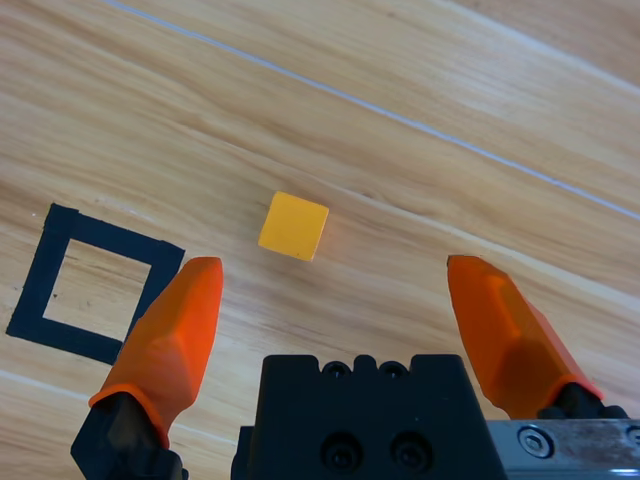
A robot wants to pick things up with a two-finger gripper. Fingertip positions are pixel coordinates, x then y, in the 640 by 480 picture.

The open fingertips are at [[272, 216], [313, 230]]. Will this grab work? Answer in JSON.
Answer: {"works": false, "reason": "too_narrow"}

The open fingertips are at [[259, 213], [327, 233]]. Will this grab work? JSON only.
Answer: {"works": true}

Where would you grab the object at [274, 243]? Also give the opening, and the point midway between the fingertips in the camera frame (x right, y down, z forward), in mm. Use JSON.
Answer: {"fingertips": [[253, 214], [330, 240]], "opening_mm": 61, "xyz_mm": [-20, -16, 295]}

